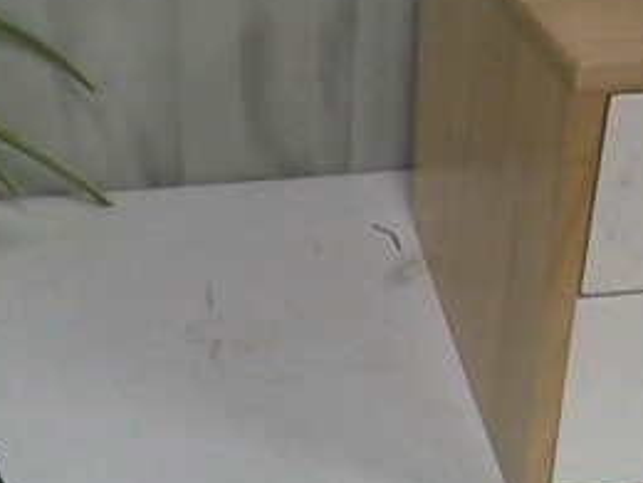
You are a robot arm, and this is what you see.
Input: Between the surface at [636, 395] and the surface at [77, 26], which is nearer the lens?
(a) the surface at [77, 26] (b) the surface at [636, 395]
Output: b
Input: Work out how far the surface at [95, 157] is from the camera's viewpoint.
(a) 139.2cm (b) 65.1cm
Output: b
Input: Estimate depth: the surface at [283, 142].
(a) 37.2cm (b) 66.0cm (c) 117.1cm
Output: b
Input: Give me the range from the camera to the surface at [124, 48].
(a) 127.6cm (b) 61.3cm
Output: b
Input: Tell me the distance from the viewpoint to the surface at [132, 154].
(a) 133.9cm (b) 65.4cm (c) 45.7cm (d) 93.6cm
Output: b
